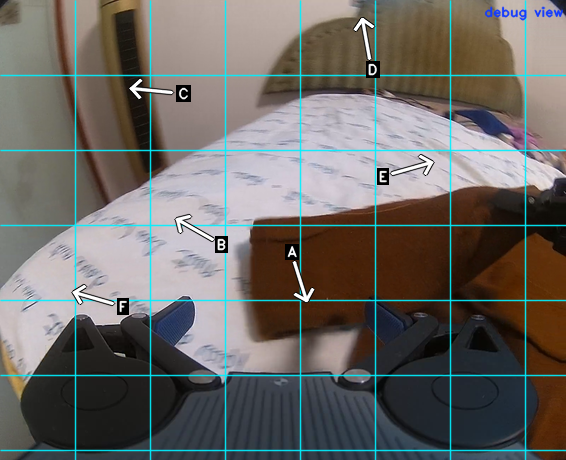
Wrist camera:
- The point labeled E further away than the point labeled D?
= nope
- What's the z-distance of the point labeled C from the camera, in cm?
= 57.5
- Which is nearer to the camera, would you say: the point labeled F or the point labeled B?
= point labeled F
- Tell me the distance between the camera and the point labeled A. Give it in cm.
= 19.3
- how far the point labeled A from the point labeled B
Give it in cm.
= 16.3
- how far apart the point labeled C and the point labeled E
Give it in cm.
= 76.1
